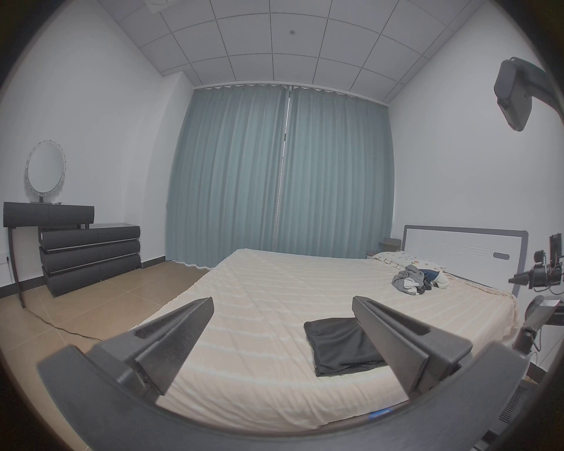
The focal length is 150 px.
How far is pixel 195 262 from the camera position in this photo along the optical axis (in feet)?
6.54

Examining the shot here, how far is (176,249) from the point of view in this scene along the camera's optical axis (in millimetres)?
1975

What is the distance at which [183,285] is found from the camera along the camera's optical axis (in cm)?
137.2

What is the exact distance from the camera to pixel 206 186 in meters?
1.93

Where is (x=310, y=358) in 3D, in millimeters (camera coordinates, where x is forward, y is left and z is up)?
(316, -76, -350)

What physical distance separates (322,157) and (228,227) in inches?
62.64

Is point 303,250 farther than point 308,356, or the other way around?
point 303,250

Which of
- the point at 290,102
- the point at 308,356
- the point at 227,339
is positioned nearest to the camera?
the point at 308,356

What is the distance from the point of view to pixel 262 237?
1.97 metres

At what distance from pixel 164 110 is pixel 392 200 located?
3471 millimetres

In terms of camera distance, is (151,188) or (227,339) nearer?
(227,339)

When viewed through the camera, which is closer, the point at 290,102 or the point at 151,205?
the point at 151,205

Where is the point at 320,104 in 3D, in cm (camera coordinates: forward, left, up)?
(190.4, -59.5, 185.2)

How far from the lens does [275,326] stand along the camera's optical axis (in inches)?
17.58

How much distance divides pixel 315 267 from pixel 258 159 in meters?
1.53

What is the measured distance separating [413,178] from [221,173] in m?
2.55

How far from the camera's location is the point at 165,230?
194.7cm

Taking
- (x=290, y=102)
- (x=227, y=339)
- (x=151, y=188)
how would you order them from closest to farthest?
(x=227, y=339) → (x=151, y=188) → (x=290, y=102)

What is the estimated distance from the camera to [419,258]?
3.950ft

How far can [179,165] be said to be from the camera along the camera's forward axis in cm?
190.8

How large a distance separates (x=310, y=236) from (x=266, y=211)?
658 millimetres

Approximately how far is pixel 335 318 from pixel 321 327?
0.237 ft

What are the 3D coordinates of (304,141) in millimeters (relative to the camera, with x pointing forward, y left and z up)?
(1924, -311, 1153)
